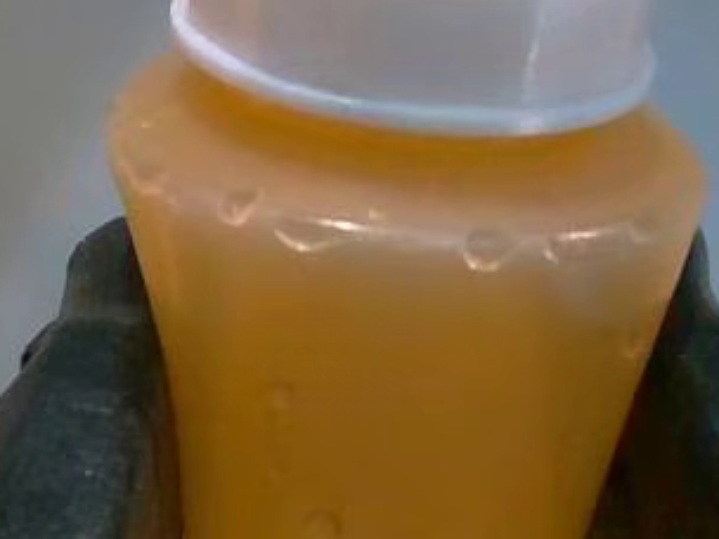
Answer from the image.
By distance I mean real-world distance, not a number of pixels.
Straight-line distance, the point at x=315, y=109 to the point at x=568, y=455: 1.2 inches.
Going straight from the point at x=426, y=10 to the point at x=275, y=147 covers 0.5 inches.
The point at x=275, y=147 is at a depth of 2.4 inches.
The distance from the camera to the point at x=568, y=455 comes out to 2.8 inches.
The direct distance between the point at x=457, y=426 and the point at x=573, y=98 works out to 0.9 inches.
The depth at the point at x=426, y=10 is 2.2 inches.
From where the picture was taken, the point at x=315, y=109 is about 2.3 inches away.
